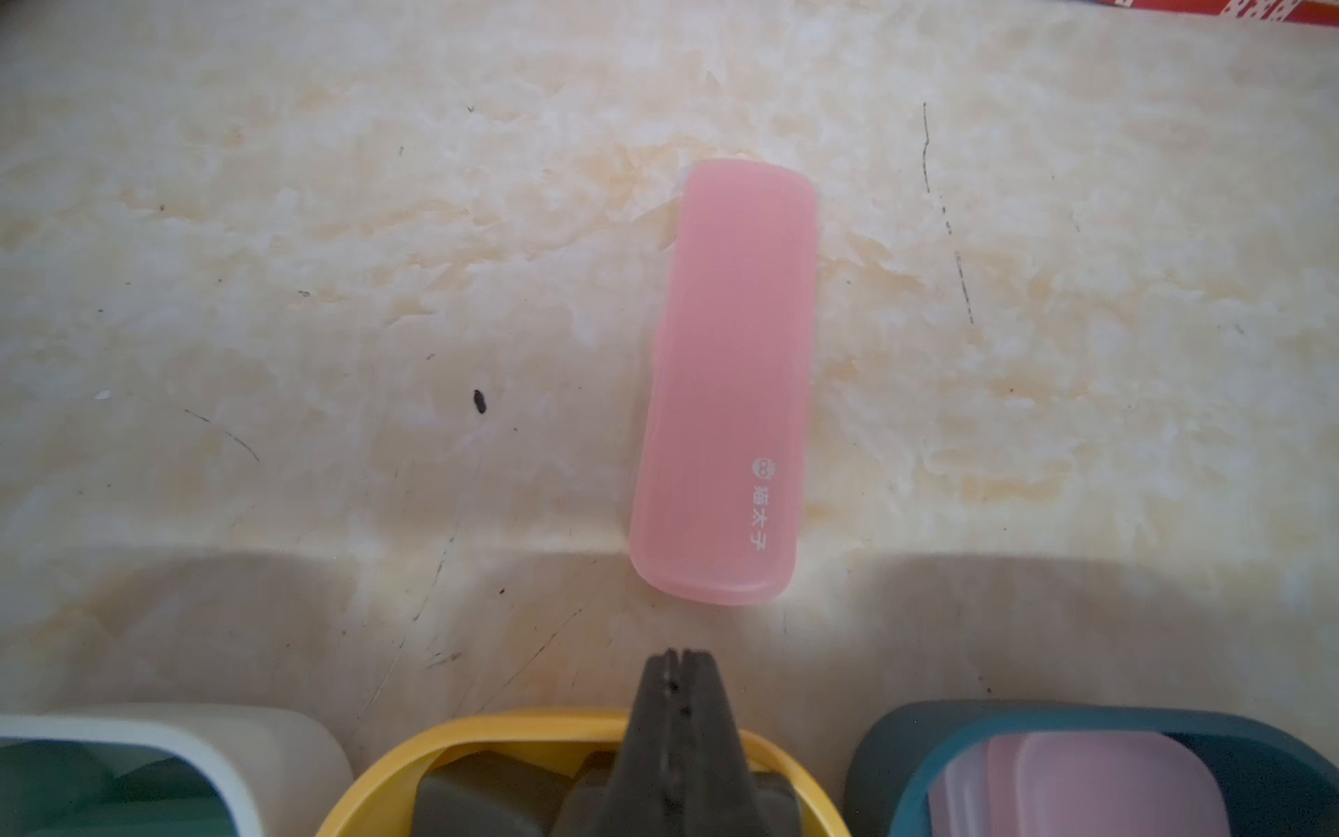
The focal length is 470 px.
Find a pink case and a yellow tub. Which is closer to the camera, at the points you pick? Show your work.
Pink case: pixel (718, 503), depth ≈ 20.8 cm
Yellow tub: pixel (383, 789), depth ≈ 13.7 cm
Comparison: 13.7 < 20.8
Closer to the camera: yellow tub
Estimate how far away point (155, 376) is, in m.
0.231
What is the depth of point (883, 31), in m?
0.313
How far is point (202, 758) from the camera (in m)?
0.133
